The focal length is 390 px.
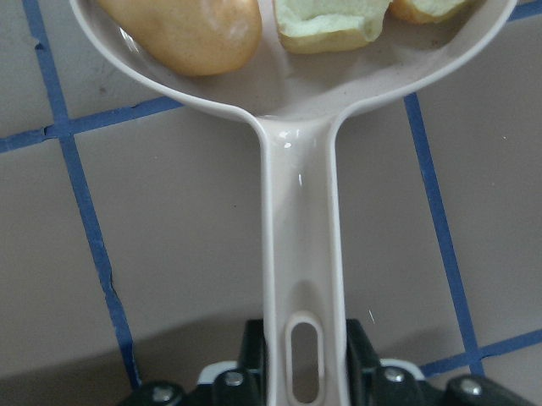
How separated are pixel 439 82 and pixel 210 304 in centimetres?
24.2

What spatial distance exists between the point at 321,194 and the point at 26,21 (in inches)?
10.86

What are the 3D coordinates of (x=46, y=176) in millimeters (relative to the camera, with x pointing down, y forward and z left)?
(-20, 289, 166)

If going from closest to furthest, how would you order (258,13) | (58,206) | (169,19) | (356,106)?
(356,106)
(169,19)
(258,13)
(58,206)

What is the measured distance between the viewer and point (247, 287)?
0.29 metres

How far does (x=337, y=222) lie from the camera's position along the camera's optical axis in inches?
5.70

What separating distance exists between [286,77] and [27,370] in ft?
0.91

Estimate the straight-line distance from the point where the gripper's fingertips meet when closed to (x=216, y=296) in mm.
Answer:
144

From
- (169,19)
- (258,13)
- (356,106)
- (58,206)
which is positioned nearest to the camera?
(356,106)

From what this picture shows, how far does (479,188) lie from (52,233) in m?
0.32

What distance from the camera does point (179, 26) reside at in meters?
0.19

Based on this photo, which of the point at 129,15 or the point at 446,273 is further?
the point at 446,273

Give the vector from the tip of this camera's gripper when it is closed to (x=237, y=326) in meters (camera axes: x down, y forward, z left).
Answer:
(0.035, 0.134, 0.038)

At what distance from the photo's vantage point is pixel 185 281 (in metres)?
0.29

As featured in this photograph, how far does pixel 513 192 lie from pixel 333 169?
0.23 metres

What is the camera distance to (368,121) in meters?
0.30

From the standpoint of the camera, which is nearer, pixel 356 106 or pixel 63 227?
pixel 356 106

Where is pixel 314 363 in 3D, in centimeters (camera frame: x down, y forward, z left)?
(6.1, 15.1, -1.6)

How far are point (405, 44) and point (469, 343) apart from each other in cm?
22.9

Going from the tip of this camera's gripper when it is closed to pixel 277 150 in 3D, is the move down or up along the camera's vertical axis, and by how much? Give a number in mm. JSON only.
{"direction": "up", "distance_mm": 78}

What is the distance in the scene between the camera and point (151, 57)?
21.8 cm

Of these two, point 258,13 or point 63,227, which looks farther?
point 63,227

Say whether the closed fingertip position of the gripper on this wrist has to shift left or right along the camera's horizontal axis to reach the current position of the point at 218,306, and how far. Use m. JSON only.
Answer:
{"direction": "left", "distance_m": 0.052}

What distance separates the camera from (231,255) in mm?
294

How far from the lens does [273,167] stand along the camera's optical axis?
0.508ft

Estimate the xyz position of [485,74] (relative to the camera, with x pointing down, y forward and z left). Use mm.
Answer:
(-100, 305, -165)

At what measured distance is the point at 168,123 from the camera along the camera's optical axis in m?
0.29
